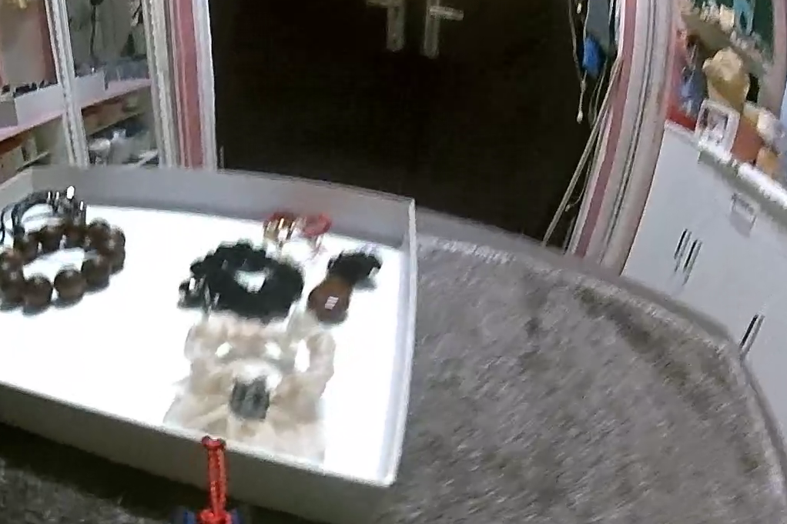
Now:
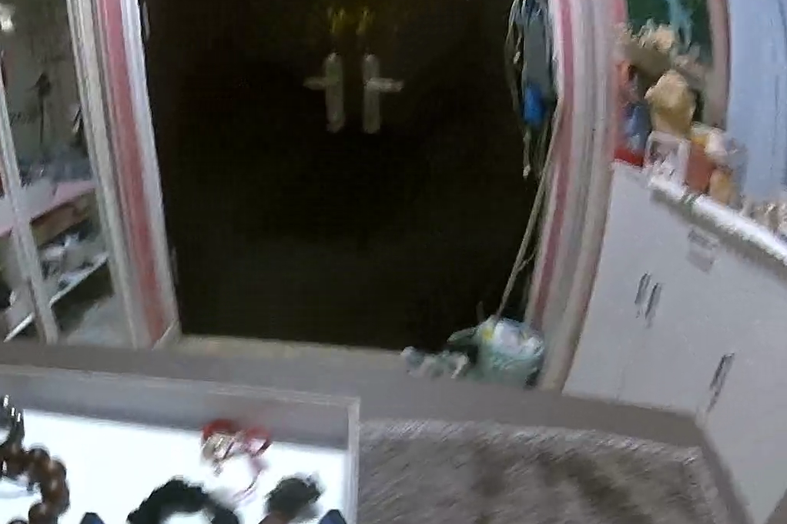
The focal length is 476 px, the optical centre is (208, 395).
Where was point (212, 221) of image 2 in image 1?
[264, 124]
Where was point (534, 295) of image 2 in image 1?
[577, 232]
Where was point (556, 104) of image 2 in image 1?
[614, 58]
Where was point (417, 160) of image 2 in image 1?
[473, 88]
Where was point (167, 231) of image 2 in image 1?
[218, 129]
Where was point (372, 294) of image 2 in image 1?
hidden
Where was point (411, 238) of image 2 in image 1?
[460, 163]
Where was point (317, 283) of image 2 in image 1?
hidden
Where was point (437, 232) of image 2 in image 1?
[487, 161]
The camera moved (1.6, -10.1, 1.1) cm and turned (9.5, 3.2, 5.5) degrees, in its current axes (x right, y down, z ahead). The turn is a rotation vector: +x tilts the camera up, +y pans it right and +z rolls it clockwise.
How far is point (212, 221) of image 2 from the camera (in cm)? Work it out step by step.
Match in image 1: (264, 124)
Lens distortion: too large to triangulate
Depth ~ 174.3 cm
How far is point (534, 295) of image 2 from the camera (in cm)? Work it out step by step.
Match in image 1: (577, 232)
Lens distortion: too large to triangulate
Depth ~ 145.1 cm
